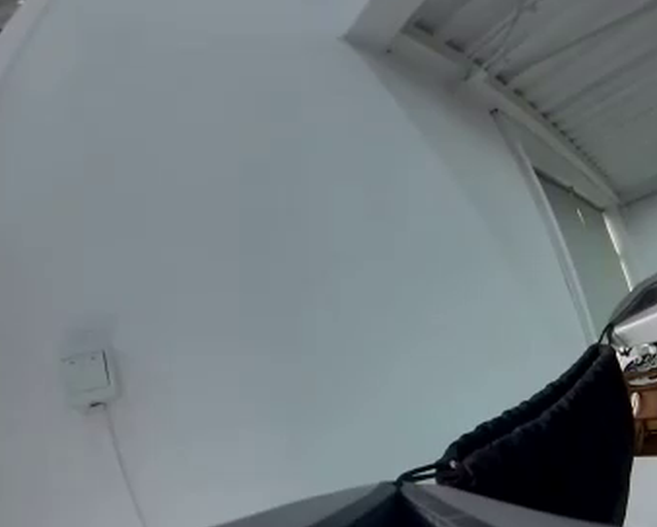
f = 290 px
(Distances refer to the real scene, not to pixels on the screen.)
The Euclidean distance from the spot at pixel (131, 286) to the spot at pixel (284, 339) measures 11.7 inches.
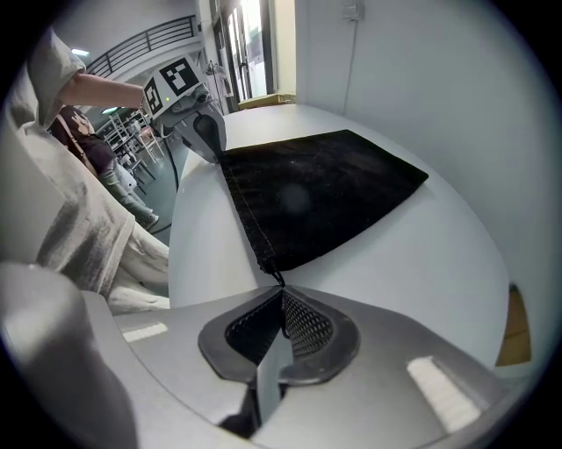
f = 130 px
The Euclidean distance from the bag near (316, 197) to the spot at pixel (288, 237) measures 2.7 inches.
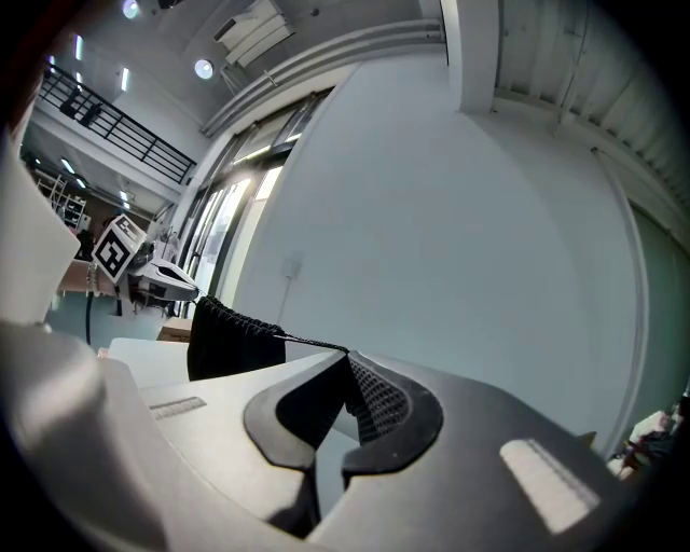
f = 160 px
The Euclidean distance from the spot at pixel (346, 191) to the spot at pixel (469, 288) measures 27.1 inches.
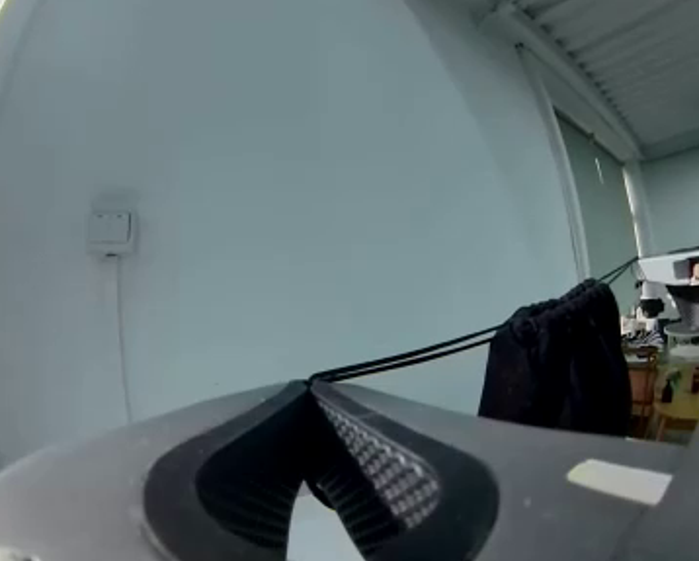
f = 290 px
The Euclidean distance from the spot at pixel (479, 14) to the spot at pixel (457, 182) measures 45.7 inches.
